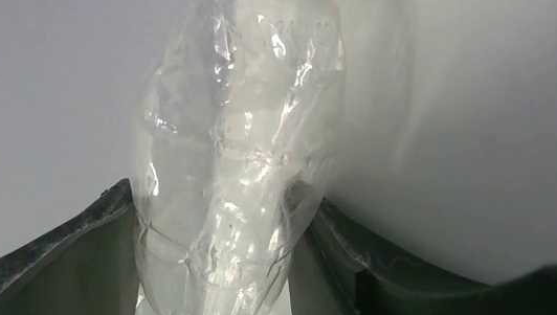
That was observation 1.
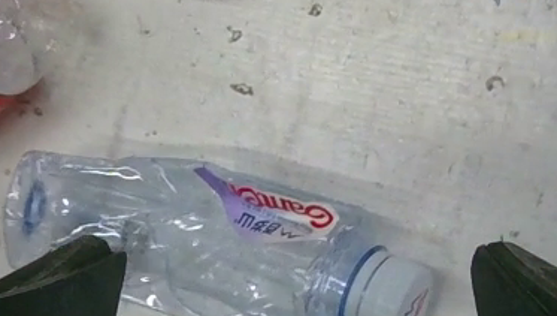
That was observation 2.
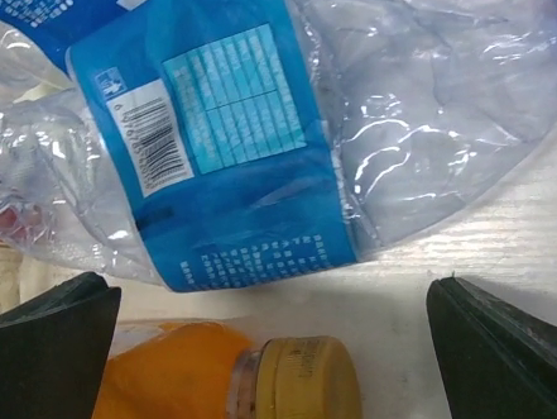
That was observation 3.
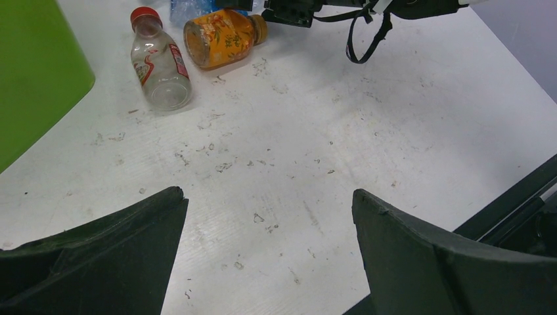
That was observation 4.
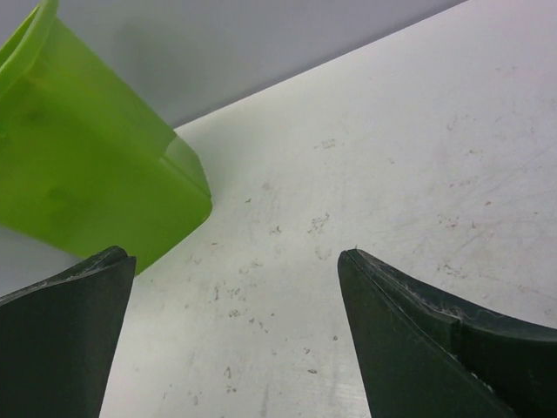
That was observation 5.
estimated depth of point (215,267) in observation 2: 24.6 cm.
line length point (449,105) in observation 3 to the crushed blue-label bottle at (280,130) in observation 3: 4.5 cm.
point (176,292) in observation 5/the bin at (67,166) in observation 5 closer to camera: The bin at (67,166) in observation 5.
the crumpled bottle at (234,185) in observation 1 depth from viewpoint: 10.2 cm.
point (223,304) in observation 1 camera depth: 11.0 cm.
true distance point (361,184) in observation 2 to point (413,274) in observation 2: 5.4 cm.
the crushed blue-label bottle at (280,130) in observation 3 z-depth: 15.4 cm.
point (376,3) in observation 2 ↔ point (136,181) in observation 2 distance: 11.9 cm.
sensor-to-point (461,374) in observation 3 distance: 12.5 cm.
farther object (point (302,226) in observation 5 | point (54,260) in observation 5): Point (54,260) in observation 5.
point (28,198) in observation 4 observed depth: 31.0 cm.
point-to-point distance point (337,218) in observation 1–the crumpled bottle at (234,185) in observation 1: 2.5 cm.
